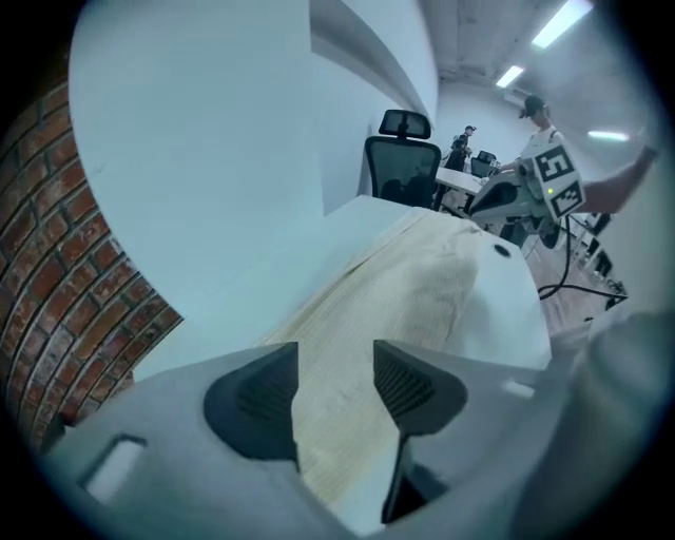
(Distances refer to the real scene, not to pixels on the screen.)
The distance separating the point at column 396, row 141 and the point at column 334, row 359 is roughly 120.4 centimeters.
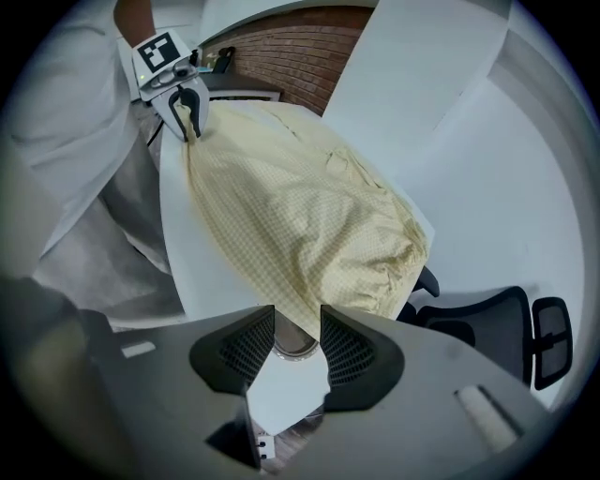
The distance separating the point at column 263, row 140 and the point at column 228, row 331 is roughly 35.0 centimeters.
